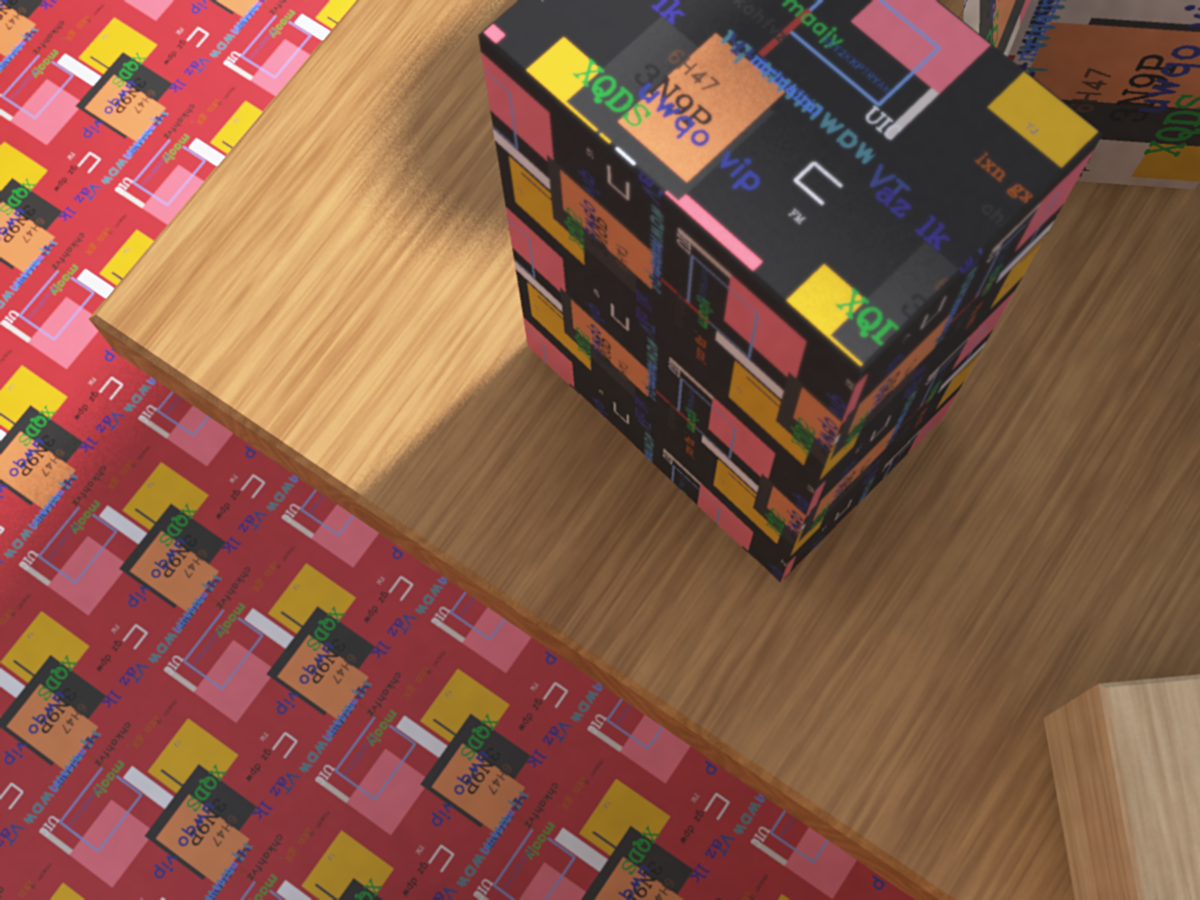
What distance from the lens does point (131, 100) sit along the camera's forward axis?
1.465m

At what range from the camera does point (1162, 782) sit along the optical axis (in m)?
0.359

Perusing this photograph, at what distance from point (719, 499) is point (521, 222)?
9.1cm

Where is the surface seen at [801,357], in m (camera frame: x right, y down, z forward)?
(0.036, -0.017, 0.295)

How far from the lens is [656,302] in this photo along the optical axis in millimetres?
336

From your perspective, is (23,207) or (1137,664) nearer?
(1137,664)

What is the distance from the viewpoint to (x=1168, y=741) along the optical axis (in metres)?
0.362

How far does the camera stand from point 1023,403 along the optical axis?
0.442 metres

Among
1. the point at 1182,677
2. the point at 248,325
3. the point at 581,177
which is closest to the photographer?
the point at 581,177

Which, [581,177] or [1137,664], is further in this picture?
[1137,664]

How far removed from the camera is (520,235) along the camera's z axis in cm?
37.6

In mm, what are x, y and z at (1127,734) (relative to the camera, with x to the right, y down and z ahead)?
(116, 63, 362)

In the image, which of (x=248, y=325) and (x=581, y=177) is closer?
(x=581, y=177)

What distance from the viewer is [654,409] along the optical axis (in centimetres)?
39.7

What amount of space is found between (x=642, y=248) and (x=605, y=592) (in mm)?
134

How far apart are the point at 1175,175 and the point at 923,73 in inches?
7.35

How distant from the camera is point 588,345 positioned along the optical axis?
0.401 metres

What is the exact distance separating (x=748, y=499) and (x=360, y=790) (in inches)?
37.22

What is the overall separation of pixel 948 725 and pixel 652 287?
6.08 inches

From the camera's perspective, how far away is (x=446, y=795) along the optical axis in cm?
127.3

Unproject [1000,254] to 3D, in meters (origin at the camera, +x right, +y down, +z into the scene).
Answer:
(0.074, -0.036, 0.304)

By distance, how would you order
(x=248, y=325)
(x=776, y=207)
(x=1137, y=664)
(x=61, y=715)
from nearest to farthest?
(x=776, y=207), (x=1137, y=664), (x=248, y=325), (x=61, y=715)

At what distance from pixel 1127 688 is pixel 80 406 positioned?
1.156 meters
